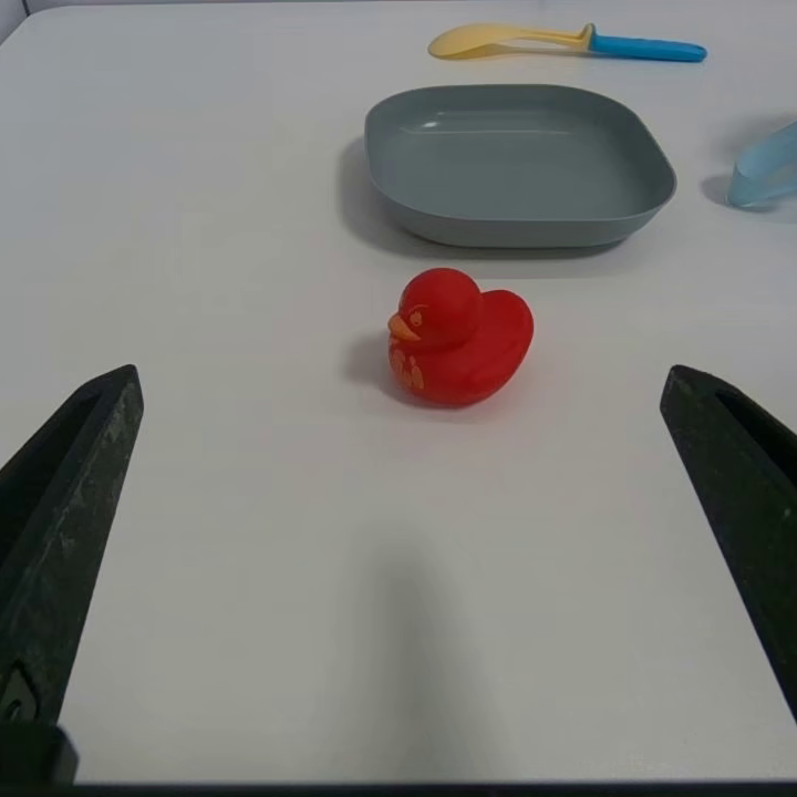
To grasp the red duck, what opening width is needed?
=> It's about 4.5 cm across.
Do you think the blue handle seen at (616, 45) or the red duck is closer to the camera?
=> I'd say the red duck.
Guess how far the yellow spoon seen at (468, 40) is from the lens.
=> Somewhere near 46.3 cm.
